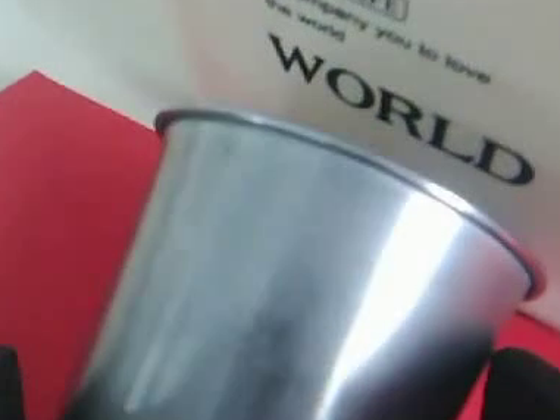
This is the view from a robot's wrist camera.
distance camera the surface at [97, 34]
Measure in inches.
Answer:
Somewhere near 8.9 inches.
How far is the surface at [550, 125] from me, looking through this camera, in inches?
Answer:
It's about 4.3 inches away.
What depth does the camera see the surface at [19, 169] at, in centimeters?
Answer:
It's 18.3 centimeters away.
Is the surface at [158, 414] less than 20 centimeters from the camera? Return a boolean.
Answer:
true
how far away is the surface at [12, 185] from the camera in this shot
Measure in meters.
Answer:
About 0.181 meters from the camera.
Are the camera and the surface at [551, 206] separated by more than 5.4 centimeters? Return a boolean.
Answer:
true
